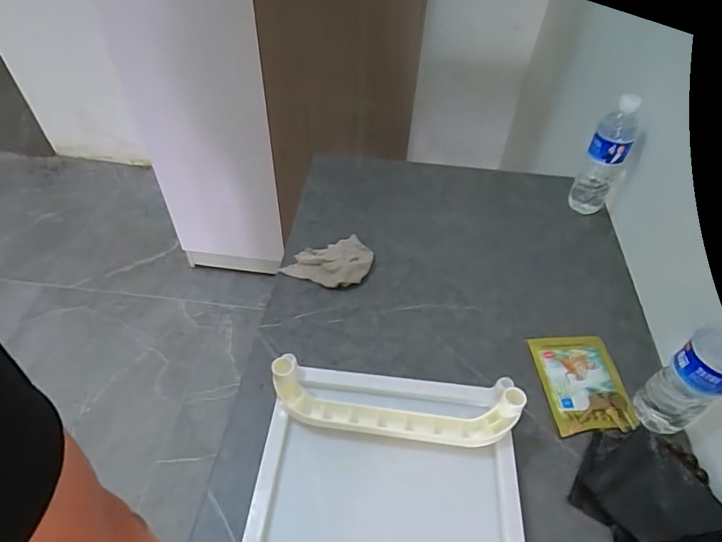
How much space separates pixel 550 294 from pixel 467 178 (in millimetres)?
314

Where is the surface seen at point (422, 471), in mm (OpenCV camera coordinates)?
(73, 236, 543)

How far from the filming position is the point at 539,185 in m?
0.94

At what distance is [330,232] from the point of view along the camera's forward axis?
0.82 meters

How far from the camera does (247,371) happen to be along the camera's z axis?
657mm

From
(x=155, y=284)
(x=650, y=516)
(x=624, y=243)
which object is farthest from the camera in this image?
(x=155, y=284)

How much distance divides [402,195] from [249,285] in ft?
2.72

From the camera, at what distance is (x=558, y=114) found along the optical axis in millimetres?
1245

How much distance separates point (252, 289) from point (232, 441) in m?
1.01

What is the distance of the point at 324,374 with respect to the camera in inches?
23.82

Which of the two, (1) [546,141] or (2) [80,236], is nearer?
(1) [546,141]

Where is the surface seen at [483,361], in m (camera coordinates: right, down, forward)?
(0.178, 0.133, 0.671)

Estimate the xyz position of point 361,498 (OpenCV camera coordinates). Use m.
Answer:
(0.000, 0.265, 0.538)

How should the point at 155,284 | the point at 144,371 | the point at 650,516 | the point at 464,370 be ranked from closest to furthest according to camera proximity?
the point at 650,516, the point at 464,370, the point at 144,371, the point at 155,284

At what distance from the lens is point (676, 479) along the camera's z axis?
1.754ft

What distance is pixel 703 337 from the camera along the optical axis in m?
0.51

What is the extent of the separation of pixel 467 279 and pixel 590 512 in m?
0.37

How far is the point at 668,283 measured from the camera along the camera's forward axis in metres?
0.76

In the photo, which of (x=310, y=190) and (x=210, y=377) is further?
(x=210, y=377)

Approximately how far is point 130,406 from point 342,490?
3.228 feet

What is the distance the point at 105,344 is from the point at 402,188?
41.83 inches

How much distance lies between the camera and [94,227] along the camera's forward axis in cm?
165.2

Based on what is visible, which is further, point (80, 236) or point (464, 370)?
point (80, 236)
